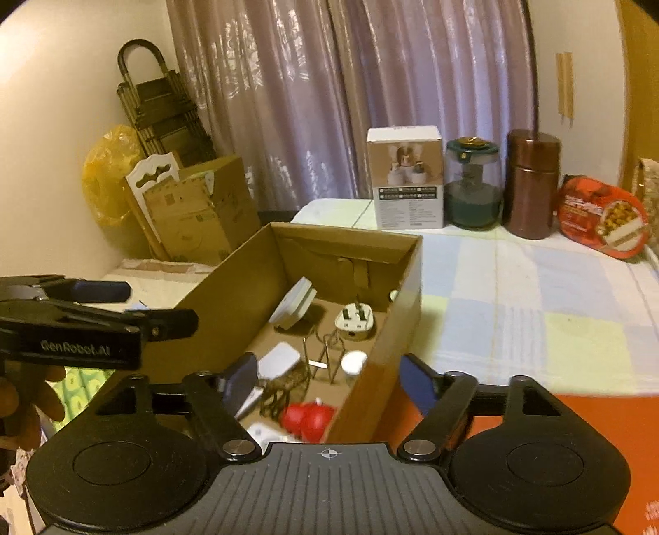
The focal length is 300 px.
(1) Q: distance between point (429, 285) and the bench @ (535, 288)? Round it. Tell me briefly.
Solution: About 7 in.
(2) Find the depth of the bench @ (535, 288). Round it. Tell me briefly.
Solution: It's about 15 in away.
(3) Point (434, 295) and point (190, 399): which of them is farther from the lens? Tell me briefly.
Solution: It's point (434, 295).
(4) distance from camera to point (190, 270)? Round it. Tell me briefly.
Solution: 45 in, roughly.
